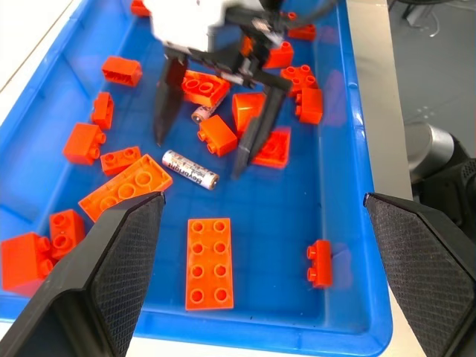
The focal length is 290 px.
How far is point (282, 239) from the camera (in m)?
0.212
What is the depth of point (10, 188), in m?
0.181
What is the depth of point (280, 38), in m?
0.179
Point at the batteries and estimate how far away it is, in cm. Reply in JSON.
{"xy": [190, 168], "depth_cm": 22.4}
